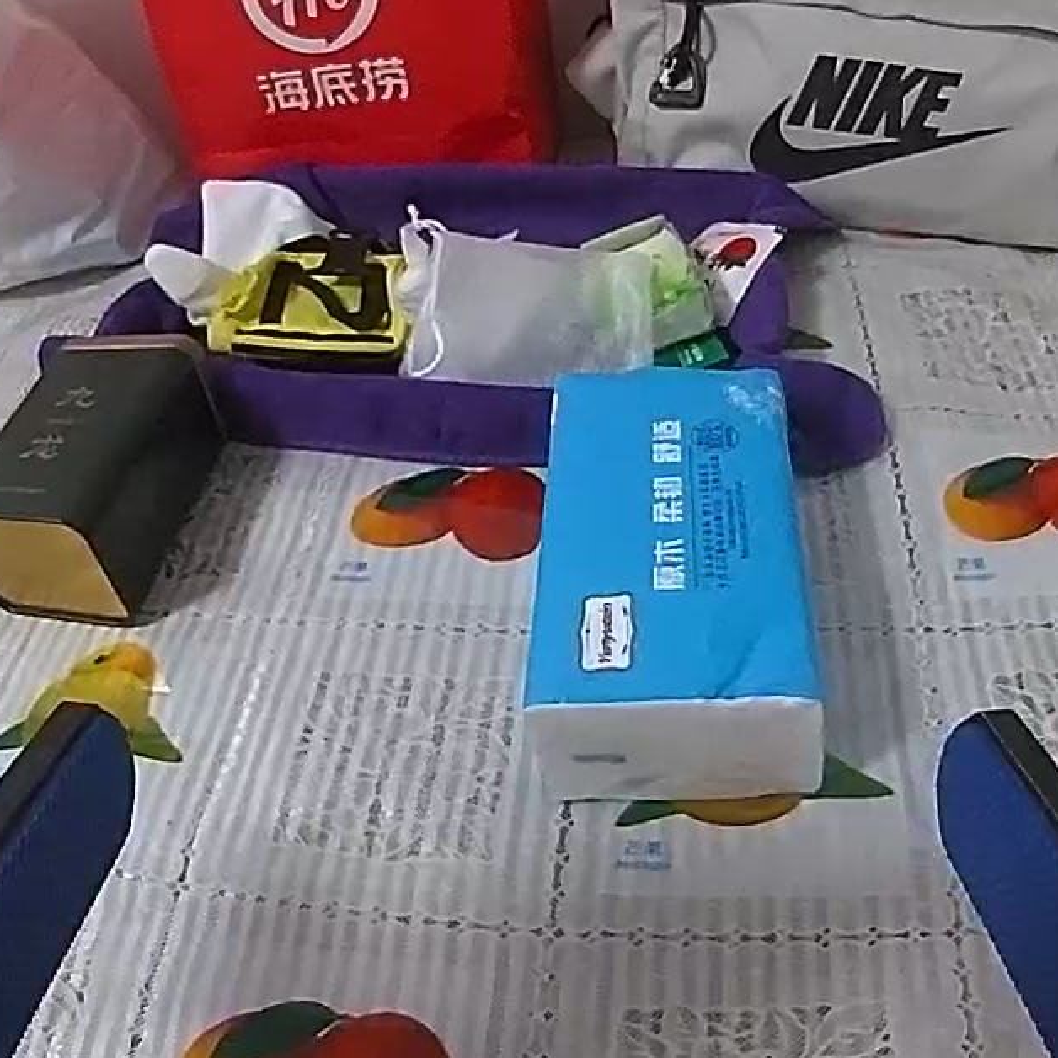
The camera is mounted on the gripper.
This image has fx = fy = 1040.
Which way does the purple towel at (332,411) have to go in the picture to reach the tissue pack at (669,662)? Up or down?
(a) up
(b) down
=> b
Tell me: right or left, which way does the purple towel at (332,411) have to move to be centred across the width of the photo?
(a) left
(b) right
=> b
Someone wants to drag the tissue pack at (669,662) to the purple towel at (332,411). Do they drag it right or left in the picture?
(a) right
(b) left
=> b
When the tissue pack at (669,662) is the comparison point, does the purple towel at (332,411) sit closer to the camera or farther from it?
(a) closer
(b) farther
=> b
